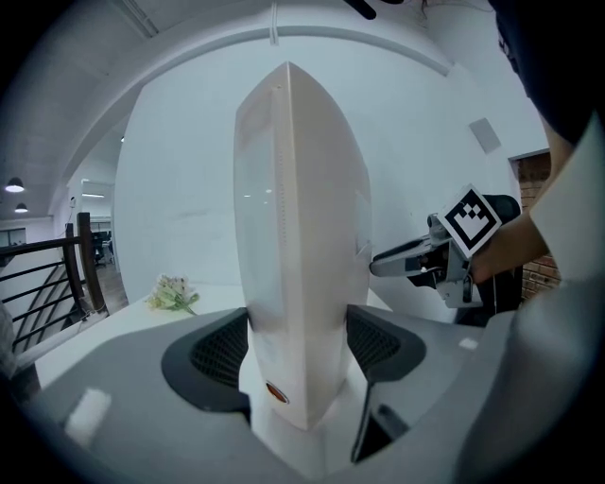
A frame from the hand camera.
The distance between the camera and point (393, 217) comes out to 481mm.
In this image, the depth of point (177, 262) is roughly 501mm.
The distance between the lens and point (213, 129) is 443mm.
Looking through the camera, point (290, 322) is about 61mm away.
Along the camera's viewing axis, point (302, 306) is 62mm out.
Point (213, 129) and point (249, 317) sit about 703mm from each other.
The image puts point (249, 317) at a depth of 83mm.
